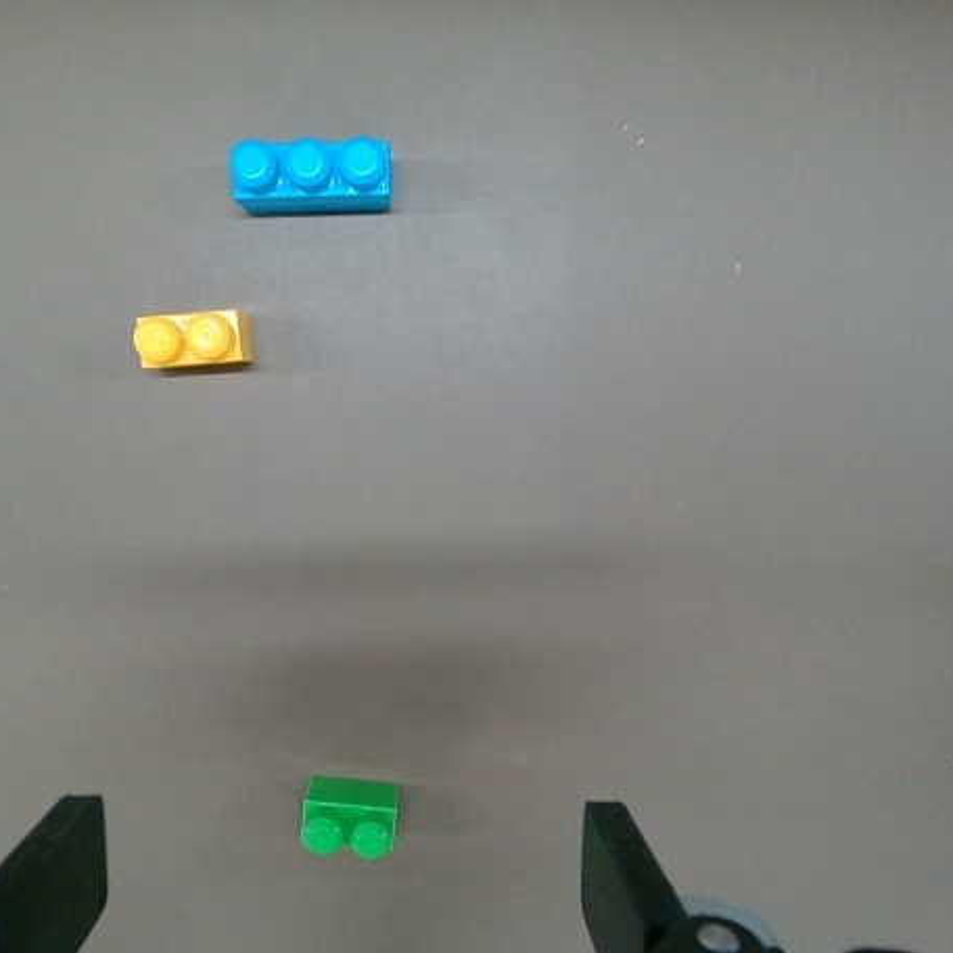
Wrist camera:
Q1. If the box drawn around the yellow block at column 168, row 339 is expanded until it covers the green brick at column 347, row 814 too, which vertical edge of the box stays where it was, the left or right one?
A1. left

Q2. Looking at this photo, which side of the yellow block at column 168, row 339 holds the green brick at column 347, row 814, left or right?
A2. right

